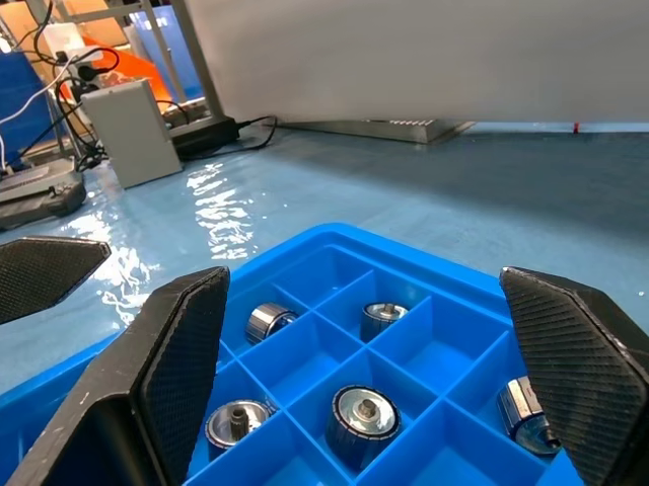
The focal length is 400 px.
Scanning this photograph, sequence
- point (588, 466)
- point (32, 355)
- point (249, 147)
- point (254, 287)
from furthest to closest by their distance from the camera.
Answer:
point (249, 147)
point (32, 355)
point (254, 287)
point (588, 466)

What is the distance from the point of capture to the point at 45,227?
2.120 ft

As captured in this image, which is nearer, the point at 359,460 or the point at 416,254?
the point at 359,460

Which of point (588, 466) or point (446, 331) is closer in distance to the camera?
point (588, 466)

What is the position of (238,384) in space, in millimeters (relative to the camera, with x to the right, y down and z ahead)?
(-43, 76, 217)

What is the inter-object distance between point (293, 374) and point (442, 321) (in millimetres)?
93

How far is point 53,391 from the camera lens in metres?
0.210

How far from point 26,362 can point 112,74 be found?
78.1 cm

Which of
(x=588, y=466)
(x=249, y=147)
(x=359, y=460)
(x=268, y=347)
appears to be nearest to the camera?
(x=588, y=466)

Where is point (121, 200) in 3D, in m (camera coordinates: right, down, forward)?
(-0.341, -0.077, 0.691)

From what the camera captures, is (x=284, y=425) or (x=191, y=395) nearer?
(x=191, y=395)

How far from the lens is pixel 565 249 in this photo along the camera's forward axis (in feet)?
0.999

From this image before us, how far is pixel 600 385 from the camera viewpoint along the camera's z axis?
0.067 meters

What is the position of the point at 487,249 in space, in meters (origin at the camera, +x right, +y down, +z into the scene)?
(0.140, 0.004, 0.327)

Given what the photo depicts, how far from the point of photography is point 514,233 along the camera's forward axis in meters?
0.338

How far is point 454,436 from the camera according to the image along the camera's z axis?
0.568 feet

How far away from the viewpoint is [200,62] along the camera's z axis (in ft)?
3.502

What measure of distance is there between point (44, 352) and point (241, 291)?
204 mm

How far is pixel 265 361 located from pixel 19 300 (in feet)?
0.423

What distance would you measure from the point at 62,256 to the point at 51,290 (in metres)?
0.012

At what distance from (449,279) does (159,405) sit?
187 mm

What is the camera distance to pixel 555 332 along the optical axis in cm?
8.1

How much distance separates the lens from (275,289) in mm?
274
